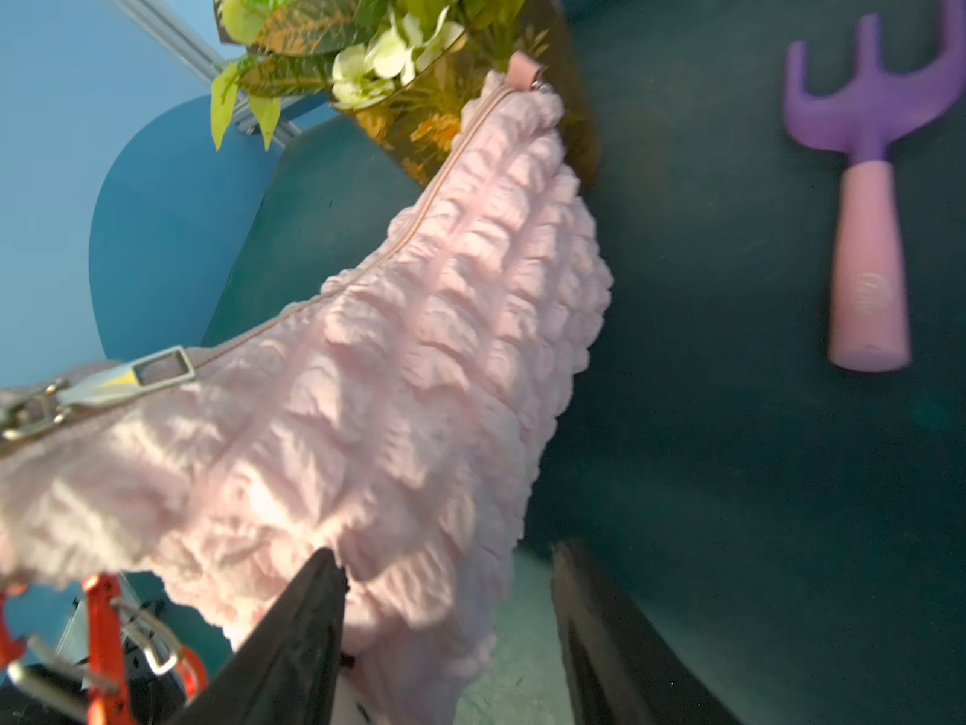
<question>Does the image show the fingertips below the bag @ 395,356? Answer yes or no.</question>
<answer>yes</answer>
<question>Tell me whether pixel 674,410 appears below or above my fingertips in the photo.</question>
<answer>above</answer>
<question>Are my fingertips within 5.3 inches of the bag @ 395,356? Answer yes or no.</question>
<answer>yes</answer>
